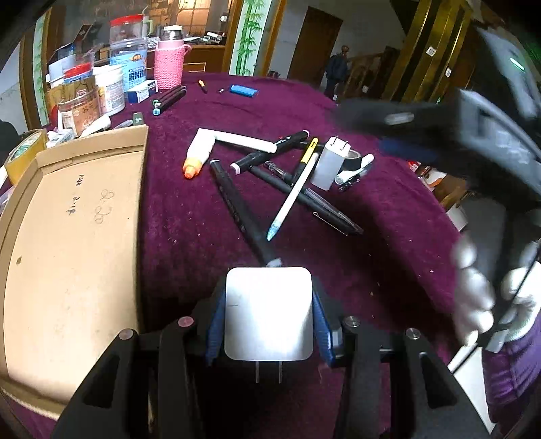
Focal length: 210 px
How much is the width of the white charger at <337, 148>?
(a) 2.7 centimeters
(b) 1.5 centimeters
a
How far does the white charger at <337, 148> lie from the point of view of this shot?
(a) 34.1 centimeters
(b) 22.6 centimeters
b
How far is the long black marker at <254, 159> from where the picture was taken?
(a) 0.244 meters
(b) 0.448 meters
a
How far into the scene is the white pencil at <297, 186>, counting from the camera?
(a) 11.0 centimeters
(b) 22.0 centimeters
b
